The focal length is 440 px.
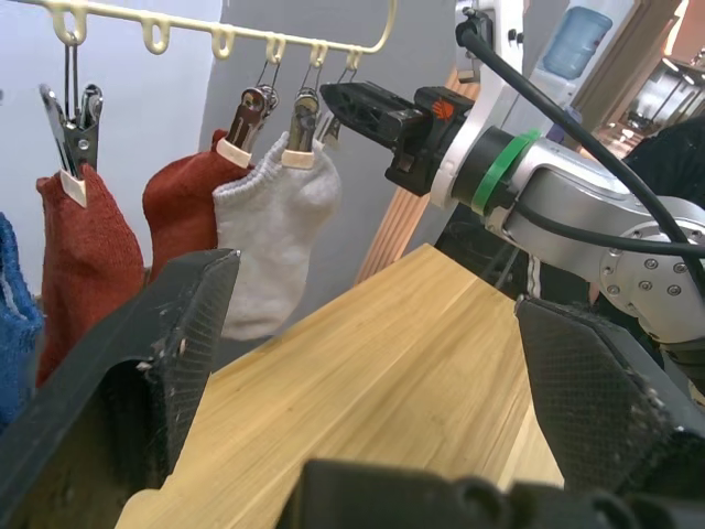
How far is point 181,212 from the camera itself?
0.300 meters

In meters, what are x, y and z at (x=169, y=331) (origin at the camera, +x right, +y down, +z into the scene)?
(-0.027, 0.010, 0.064)

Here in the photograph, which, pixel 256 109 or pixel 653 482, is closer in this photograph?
pixel 653 482

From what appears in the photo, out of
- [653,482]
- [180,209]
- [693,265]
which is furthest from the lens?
[180,209]

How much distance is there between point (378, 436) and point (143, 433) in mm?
323

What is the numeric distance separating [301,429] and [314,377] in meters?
0.057

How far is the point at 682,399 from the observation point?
0.064 metres

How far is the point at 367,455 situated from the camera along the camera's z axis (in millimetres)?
343

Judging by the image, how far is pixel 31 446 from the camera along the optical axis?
0.160ft

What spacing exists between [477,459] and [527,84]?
29.3 centimetres

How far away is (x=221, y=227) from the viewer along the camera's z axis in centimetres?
30.1

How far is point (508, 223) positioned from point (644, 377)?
0.590 feet

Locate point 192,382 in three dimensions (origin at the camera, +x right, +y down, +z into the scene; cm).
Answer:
(-2.7, 2.0, 7.3)

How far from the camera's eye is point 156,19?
18.3cm

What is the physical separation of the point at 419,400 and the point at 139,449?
361 millimetres

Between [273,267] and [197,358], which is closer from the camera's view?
[197,358]

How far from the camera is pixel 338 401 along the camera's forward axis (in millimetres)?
383

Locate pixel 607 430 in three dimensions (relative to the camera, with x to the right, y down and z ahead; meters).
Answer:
(0.042, 0.027, 0.070)

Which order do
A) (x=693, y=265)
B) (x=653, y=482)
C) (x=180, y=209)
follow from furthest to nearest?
(x=180, y=209) > (x=693, y=265) > (x=653, y=482)

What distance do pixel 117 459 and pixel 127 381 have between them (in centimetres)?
1.2

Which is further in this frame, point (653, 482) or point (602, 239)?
point (602, 239)

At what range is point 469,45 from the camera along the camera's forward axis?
20.4 cm

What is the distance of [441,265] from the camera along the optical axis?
61.5cm
